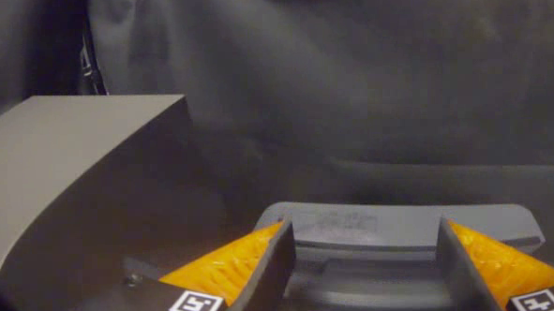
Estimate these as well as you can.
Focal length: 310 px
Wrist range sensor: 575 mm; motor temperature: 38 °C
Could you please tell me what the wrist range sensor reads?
575 mm

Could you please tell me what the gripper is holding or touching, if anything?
The gripper doesn't appear to be holding anything between its fingers.

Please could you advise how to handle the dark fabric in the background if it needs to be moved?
Pinch a fold and pull gently.

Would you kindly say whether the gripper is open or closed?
It is open.

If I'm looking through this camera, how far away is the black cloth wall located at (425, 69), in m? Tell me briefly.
Measured from the camera, the black cloth wall located at (425, 69) is 0.370 meters away.

